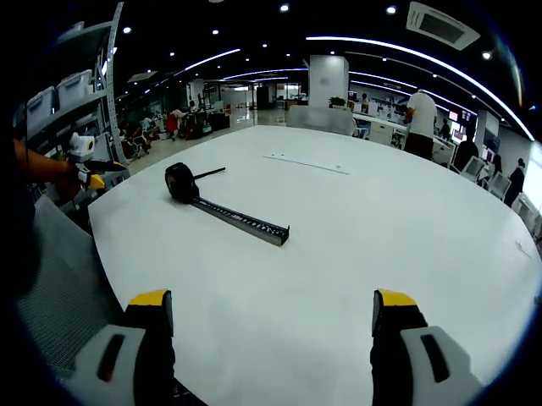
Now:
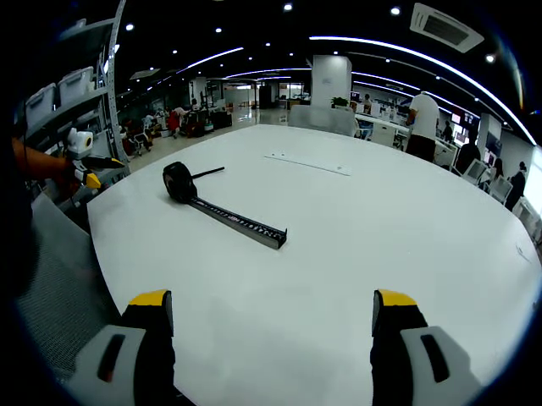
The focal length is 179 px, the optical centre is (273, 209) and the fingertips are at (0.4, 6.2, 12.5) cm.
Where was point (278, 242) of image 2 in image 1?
[281, 239]
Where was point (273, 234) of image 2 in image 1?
[275, 231]
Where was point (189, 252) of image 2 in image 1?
[193, 251]
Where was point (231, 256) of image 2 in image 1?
[235, 254]
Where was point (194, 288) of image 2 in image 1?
[198, 286]
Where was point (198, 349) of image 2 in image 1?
[200, 348]
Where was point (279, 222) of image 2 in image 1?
[281, 221]
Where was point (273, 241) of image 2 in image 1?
[276, 238]
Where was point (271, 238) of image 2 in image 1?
[274, 235]
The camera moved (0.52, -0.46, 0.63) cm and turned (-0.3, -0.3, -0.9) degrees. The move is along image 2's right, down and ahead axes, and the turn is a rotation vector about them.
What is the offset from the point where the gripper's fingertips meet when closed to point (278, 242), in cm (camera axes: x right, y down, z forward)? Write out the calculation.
In image 1: (281, 239)
Lens distortion: small
Without the rotation = (281, 239) rotated by (0.3, 0.3, 0.9) degrees = (281, 238)
Parallax in y = 238 - 242 = -4 px, too small to triangulate
Depth by eye: about 26.6 cm
Right of the camera = (x - centre x) * depth / focal length = (278 - 273) * 26.6 / 179 = 0.7 cm
Down from the camera = (y - centre y) * depth / focal length = (242 - 209) * 26.6 / 179 = 4.9 cm
From the fingertips = (right, down, depth) - fingertips = (0.7, 4.9, 26.6) - (0.4, 6.2, 12.5) = (0.3, -1.3, 14.1) cm
Is that point where the fingertips would close? no
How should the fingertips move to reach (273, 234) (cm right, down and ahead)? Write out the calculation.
In image 1: (275, 231)
Lens distortion: small
Without the rotation = (275, 231) rotated by (0.3, 0.3, 0.9) degrees = (276, 230)
Parallax in y = 230 - 234 = -4 px, too small to triangulate
Depth by eye: about 27.6 cm
Right of the camera = (x - centre x) * depth / focal length = (273 - 273) * 27.6 / 179 = 0.0 cm
Down from the camera = (y - centre y) * depth / focal length = (234 - 209) * 27.6 / 179 = 3.9 cm
From the fingertips = (right, down, depth) - fingertips = (0.0, 3.9, 27.6) - (0.4, 6.2, 12.5) = (-0.4, -2.3, 15.1) cm
Is that point where the fingertips would close? no
